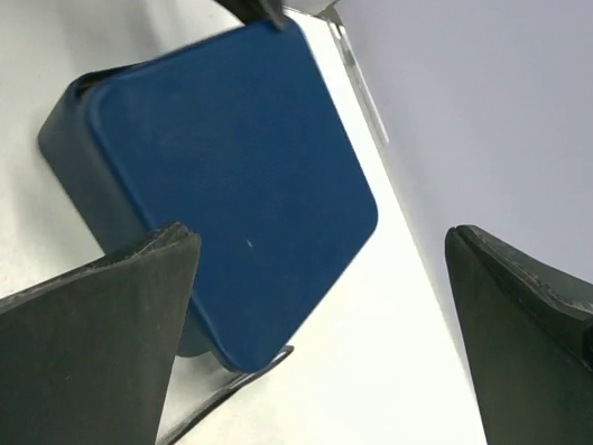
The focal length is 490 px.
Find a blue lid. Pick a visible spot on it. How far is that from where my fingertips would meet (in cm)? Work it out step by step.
Where the fingertips would meet: pixel (320, 235), depth ~ 14.9 cm
Blue lid: pixel (220, 136), depth ~ 29.7 cm
Ahead = object depth - fingertip depth = 29.7 - 14.9 = 14.8 cm
Right of the fingertips ~ -6.4 cm
Down from the fingertips ~ -4.2 cm
Total distance = sqrt(ahead**2 + right**2 + down**2) = sqrt(14.8**2 + (-6.4)**2 + (-4.2)**2) = 16.7 cm
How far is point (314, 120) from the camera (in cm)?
35.7
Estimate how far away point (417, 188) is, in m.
0.596
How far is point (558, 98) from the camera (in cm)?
47.9
